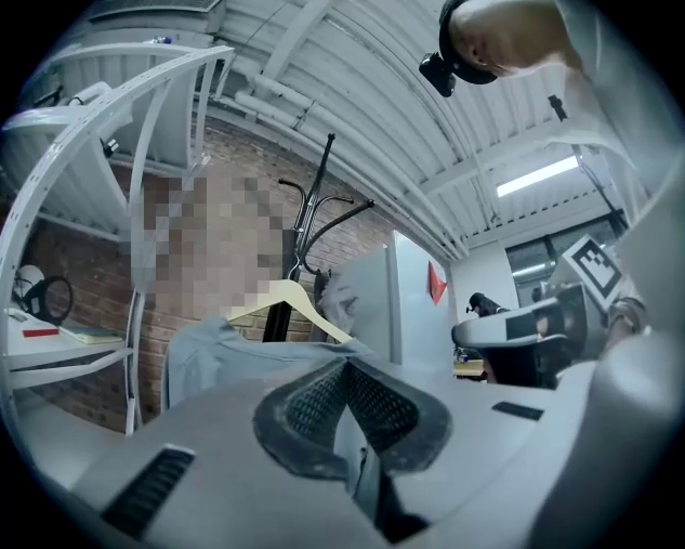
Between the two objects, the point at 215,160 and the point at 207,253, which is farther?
the point at 215,160

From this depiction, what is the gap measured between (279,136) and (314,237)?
1.311 metres

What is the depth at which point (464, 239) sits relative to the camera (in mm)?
2745

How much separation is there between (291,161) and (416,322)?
1.398m

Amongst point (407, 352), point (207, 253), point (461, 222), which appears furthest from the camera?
point (461, 222)

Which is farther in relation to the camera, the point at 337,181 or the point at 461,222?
the point at 461,222

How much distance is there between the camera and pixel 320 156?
4.174 feet

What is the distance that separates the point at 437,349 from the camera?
0.562 metres

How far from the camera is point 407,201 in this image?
170.0cm

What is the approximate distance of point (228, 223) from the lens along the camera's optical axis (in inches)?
30.06

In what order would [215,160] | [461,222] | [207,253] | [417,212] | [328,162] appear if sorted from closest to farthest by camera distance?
[207,253]
[215,160]
[328,162]
[417,212]
[461,222]

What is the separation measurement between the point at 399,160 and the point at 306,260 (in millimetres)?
1532

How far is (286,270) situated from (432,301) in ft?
1.838

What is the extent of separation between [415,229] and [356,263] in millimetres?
1869

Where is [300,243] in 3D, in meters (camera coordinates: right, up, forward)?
(-0.113, 0.084, 0.425)

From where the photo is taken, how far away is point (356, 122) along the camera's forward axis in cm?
117.7

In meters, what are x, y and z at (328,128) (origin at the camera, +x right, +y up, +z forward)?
(-0.113, 1.158, 1.030)

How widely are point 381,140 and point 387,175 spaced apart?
0.381 meters

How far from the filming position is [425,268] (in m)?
0.631

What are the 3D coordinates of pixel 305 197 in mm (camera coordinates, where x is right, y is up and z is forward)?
(-122, 255, 503)

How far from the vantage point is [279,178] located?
1.028 m

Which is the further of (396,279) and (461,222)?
(461,222)

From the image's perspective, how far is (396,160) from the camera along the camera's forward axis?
152.9 cm
